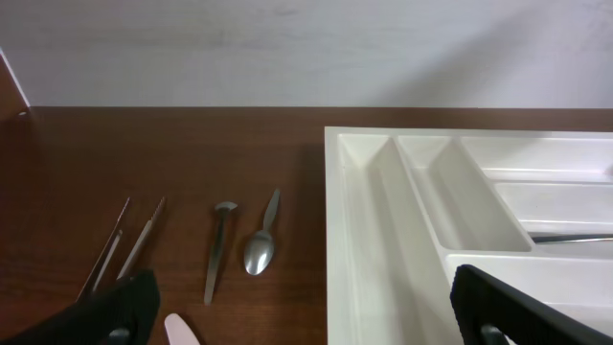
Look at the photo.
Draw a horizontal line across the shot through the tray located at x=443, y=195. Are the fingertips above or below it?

The fingertips appear below the tray located at x=443, y=195 in the shot.

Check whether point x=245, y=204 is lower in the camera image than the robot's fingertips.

No.

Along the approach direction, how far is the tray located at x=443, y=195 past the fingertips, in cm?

In the pointing direction, the distance still to close between the jaws and the tray is 27.3 cm.

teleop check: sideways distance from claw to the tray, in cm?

Lining my fingers up with the tray takes a sideways move of 17.4 cm to the right.

